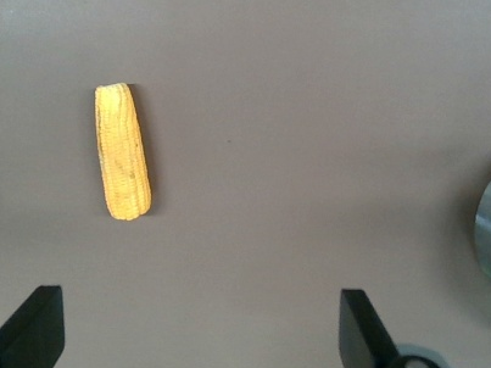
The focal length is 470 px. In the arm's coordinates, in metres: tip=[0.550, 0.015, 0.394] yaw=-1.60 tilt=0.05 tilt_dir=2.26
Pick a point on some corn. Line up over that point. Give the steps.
Corn: pixel (122, 151)
Where the gripper would land: (236, 130)
Gap right in the image ≈ -0.125 m
Gap up in the image ≈ -0.017 m
Image right, in the arm's axes = (cos(yaw), sin(yaw)) = (cos(-1.60), sin(-1.60)) = (-0.029, -1.000)
Image up, in the arm's axes = (-sin(yaw), cos(yaw)) = (1.000, -0.029)
Move = gap right · image right + gap up · image up = -0.125 · (-0.029, -1.000) + (-0.017) · (1.000, -0.029) = (-0.013, 0.125) m
New position = tip + move = (0.550, 0.015) + (-0.013, 0.125) = (0.537, 0.140) m
Distance to move = √((-0.013)² + 0.125²) = 0.126 m
Lined up already (within 0.02 m)? 0.126 ≥ 0.02, so no
